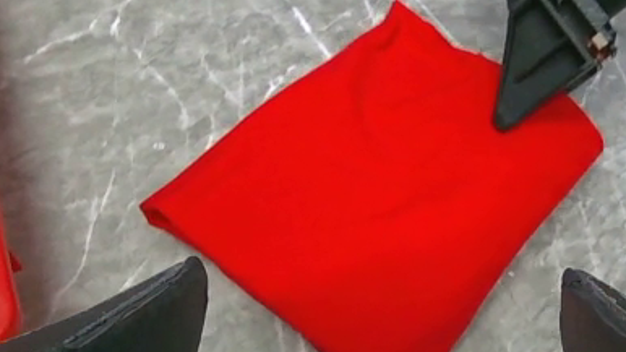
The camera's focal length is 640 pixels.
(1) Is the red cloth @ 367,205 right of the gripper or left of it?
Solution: Left.
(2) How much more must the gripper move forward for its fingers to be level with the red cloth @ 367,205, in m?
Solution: 0.186 m.
